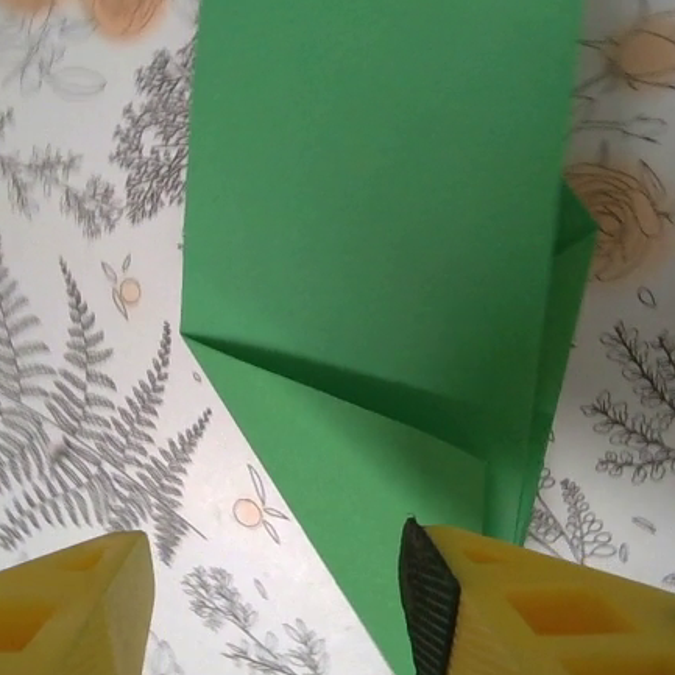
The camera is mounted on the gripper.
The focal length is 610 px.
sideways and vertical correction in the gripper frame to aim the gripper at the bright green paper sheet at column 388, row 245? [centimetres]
2.5 to the right and 2.9 up
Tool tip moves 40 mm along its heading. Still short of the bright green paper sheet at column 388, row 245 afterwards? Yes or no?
yes
